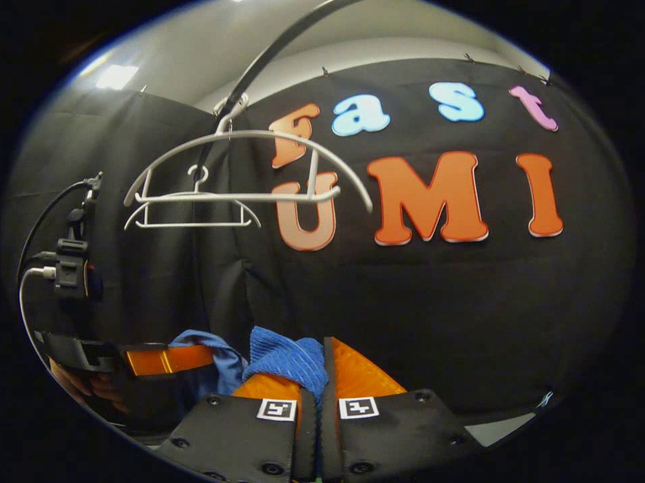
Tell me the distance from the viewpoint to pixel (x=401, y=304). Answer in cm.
72.9

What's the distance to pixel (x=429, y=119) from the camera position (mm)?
597

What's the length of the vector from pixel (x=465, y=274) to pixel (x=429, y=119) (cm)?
63.6

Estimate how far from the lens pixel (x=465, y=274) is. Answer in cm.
60.0

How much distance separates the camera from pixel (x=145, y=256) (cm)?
73.5

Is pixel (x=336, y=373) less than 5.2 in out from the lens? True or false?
True

